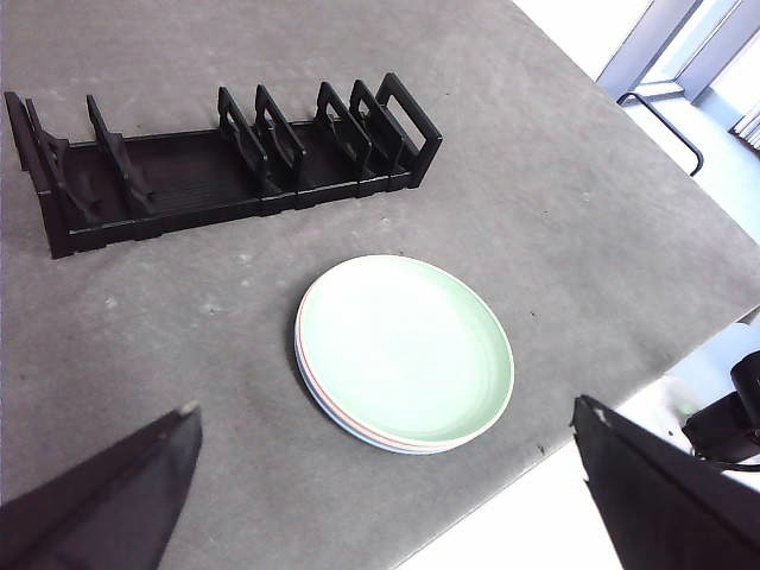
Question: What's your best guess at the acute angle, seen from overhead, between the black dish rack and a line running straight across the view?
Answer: 33 deg

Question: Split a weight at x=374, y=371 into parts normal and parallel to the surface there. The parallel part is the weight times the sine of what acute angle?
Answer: 3 deg

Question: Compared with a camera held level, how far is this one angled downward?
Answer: 49 deg

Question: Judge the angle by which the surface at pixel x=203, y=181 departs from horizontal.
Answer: 1 deg

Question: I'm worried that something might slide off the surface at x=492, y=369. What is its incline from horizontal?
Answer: 20 deg

